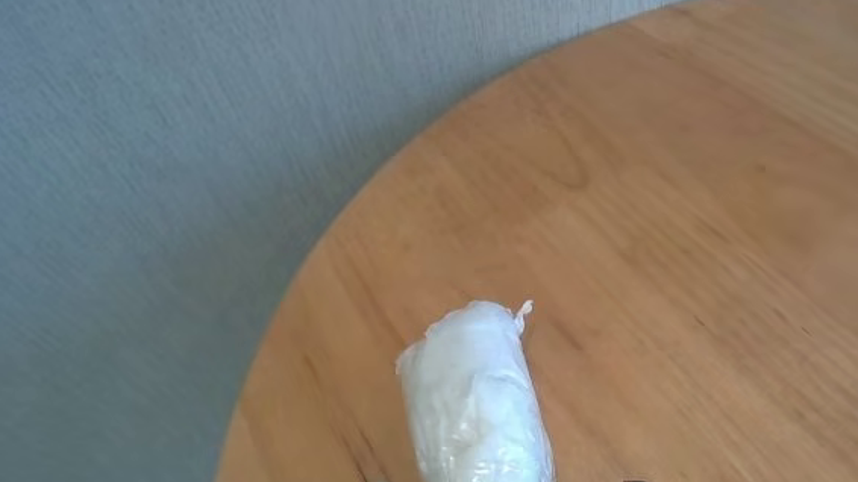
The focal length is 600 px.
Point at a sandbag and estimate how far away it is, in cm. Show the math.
Position in the image: (482, 434)
Endpoints: (421, 478), (550, 452)
Apparent size = sqrt((550 - 421)^2 + (478 - 452)^2) = 132 px
Physical size: about 4.2 cm
Distance = focal length * physical size / apparent size = 600 * 4.2 / 132 = 19.1 cm
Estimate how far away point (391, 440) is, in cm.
24.0
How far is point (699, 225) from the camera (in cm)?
27.4
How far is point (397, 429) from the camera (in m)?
0.243
